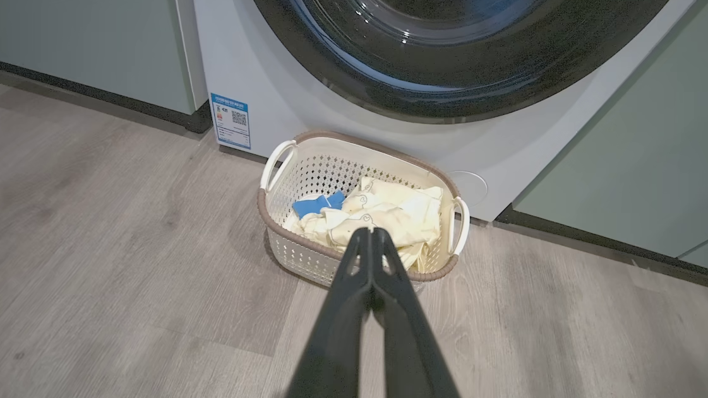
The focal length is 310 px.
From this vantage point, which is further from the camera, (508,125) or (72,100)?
(72,100)

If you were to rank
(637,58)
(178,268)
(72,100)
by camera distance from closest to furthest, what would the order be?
(637,58)
(178,268)
(72,100)

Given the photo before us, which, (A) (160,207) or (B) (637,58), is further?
(A) (160,207)

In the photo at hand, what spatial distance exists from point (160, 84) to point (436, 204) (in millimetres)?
532

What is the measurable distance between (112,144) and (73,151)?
6.7 centimetres

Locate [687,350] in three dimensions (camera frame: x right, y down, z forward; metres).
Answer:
(0.711, 0.326, 0.585)

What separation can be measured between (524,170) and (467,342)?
315mm

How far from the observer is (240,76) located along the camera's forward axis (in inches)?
20.00

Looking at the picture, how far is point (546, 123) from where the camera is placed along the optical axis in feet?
1.471

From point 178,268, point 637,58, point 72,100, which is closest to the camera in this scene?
point 637,58

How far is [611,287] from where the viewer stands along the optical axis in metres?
0.651

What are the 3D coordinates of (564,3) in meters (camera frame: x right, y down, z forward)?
(0.233, -0.218, 0.314)

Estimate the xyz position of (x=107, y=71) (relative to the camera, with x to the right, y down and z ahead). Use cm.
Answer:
(-44.8, -23.2, 56.3)

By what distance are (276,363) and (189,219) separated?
0.979ft

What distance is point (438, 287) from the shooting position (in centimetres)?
56.6

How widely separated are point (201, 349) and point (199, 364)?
0.061ft

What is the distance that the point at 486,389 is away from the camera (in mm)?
471

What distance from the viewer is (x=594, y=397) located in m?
0.493

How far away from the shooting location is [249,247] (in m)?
0.550

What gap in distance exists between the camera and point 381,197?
51.2cm

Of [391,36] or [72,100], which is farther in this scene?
[72,100]

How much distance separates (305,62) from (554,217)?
557mm

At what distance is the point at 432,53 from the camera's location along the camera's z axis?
0.404 meters
